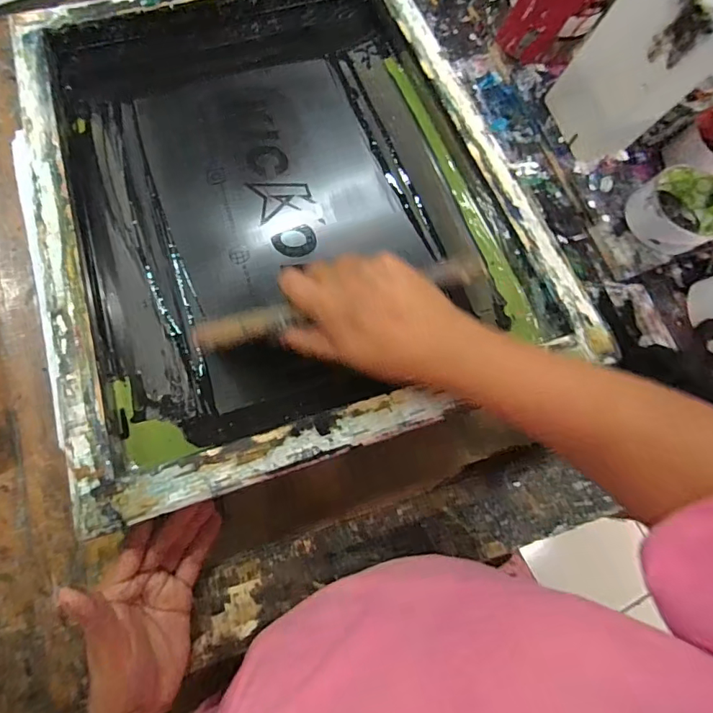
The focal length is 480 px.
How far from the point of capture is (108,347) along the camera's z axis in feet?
1.379

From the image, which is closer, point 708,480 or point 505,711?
point 505,711

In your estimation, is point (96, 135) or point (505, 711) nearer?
point (505, 711)

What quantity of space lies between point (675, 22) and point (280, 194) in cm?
37.4

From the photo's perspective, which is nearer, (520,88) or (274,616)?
(274,616)

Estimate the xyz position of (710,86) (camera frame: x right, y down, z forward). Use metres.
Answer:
(0.347, -0.272, 0.483)

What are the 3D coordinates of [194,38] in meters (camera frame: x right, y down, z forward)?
(-0.192, -0.377, 0.499)

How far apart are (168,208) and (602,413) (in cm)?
42.1

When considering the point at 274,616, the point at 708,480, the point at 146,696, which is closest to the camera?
the point at 708,480

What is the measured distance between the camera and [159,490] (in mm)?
366

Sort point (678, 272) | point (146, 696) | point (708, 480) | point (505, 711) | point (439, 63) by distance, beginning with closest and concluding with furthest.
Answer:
point (505, 711)
point (708, 480)
point (146, 696)
point (439, 63)
point (678, 272)

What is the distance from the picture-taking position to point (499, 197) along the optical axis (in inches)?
18.60

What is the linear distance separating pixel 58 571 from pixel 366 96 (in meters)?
0.577

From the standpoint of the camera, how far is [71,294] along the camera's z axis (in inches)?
15.24

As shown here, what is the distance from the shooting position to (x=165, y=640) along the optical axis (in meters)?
0.399

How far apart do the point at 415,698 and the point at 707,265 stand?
20.83 inches

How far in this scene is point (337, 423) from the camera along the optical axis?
397 millimetres

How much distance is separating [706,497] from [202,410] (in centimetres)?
35.7

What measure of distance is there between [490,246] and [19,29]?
57.2 cm

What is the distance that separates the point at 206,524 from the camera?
0.419 metres

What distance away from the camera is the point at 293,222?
0.483 metres

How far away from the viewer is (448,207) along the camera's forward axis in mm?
509

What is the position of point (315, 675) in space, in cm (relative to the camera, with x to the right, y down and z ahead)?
(-2.8, 18.6, 31.8)
